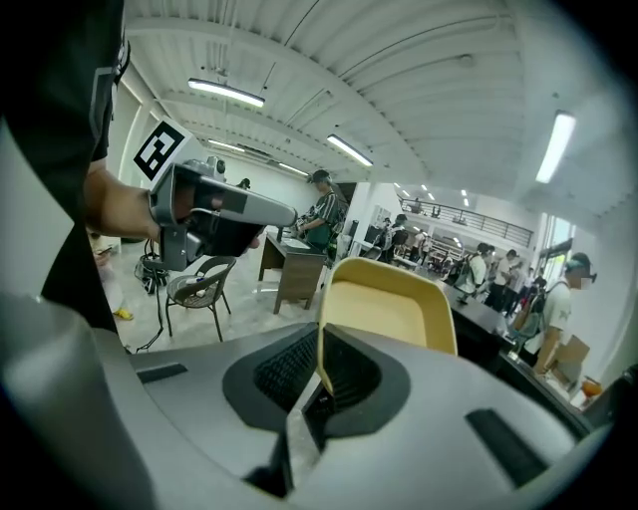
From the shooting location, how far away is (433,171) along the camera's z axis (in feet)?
8.425

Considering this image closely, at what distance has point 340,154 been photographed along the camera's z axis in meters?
3.515

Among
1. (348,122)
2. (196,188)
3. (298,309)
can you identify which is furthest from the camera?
(348,122)

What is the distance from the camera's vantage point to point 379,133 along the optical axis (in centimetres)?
212.3

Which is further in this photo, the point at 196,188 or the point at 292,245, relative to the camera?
the point at 292,245

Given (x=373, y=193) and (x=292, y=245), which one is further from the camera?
(x=373, y=193)

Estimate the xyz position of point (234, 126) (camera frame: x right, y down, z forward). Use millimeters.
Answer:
(-2198, -3234, 2847)

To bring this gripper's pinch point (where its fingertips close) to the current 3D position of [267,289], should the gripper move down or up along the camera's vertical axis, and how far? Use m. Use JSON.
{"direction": "down", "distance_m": 0.445}

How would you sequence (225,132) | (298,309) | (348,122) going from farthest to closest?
(225,132) > (348,122) > (298,309)

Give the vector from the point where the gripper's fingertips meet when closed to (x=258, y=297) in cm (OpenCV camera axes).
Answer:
(-76.9, 49.6, 164.9)

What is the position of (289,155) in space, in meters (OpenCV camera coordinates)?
(-1.047, -3.211, 4.432)

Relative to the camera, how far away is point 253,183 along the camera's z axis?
16.802 ft

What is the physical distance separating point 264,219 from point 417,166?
357.0cm

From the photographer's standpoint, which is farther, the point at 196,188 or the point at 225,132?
the point at 225,132

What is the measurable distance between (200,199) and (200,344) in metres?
1.373

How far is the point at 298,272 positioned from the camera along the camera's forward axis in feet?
4.972

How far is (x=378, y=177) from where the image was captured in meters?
3.734

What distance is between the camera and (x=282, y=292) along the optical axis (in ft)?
4.905

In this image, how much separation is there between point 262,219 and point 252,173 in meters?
6.202

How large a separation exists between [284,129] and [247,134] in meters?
1.616

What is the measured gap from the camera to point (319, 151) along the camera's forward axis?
131.43 inches

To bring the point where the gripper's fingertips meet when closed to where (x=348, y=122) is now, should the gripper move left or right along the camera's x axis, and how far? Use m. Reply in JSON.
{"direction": "right", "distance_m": 0.464}

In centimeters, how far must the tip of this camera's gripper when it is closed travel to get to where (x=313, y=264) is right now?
147.6

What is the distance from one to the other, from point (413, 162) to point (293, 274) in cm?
310.6

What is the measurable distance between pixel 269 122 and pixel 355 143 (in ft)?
5.989

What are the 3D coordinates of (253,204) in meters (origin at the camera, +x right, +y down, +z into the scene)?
(-0.066, -0.047, 0.136)

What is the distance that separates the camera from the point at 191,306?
0.810m
